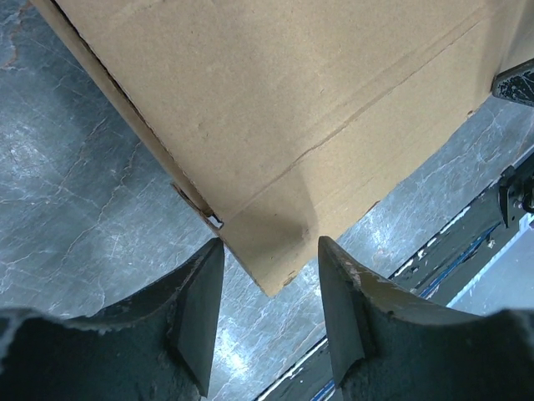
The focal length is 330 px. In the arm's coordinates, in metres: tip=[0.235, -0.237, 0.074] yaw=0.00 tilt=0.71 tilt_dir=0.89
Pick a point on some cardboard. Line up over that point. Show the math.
Cardboard: at (286, 112)
Spot straight below the gripper: (266, 242)
Gap right in the image ≈ 0.002 m
Gap up in the image ≈ 0.058 m
Image right, in the arm's axes = (cos(yaw), sin(yaw)) = (cos(0.00), sin(0.00)) = (1.000, 0.000)
Image up, in the arm's axes = (-sin(yaw), cos(yaw)) = (0.000, 1.000)
Move = gap right × image right + gap up × image up = 0.002 × (1.000, 0.000) + 0.058 × (0.000, 1.000) = (0.002, 0.058) m
Goal = tip + move = (0.235, -0.237) + (0.002, 0.058) = (0.237, -0.179) m
Length of the move = √(0.002² + 0.058²) = 0.058 m
Lined up before moving (within 0.02 m)? 0.058 ≥ 0.02, so no
